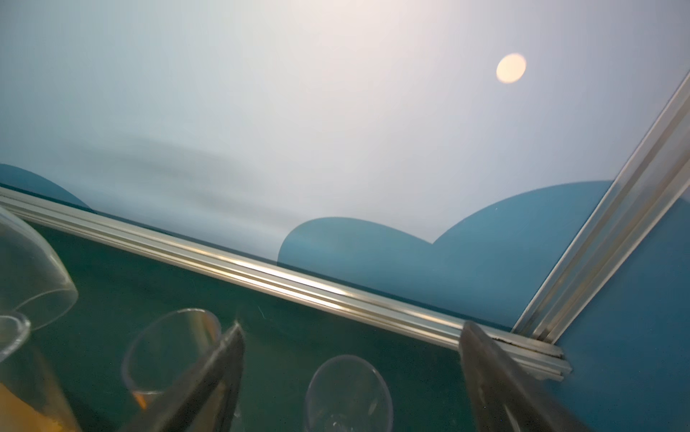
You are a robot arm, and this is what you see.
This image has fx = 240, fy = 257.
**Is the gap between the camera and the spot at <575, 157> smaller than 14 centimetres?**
no

